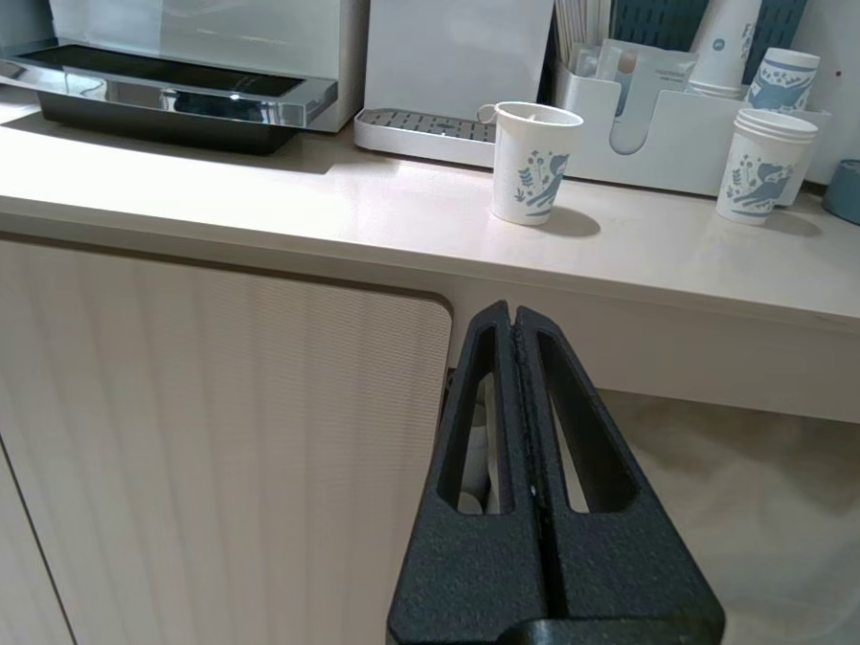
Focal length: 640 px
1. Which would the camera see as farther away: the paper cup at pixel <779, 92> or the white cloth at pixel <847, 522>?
white cloth
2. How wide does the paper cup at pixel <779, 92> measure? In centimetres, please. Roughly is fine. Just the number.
6
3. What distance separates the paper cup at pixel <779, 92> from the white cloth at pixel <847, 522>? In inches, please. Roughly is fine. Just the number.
20
